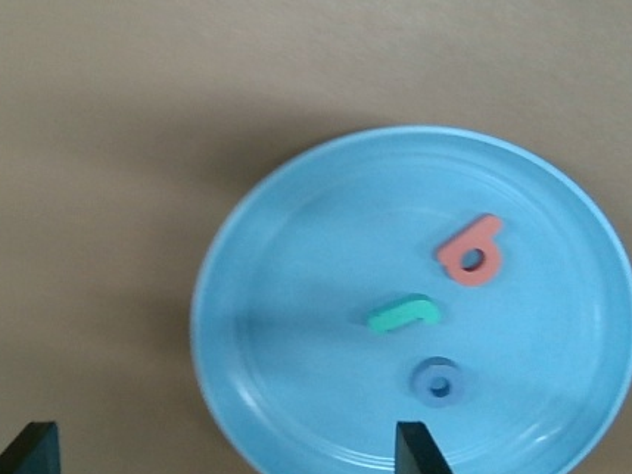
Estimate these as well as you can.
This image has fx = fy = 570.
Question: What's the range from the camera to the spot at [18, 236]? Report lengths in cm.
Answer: 27.7 cm

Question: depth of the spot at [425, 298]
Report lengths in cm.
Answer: 27.7 cm

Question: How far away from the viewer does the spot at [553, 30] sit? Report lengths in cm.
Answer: 25.0 cm

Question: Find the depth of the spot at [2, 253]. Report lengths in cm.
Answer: 28.0 cm

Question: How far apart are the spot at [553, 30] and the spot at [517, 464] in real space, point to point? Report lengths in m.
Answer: 0.206 m

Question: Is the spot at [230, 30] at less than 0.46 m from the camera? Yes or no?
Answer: yes

